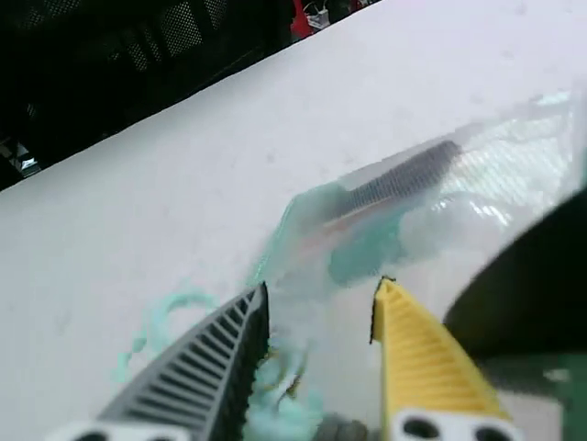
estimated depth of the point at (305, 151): 354 mm.
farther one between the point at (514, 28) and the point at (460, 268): The point at (514, 28).
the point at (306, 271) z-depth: 273 mm.
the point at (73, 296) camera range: 301 mm.
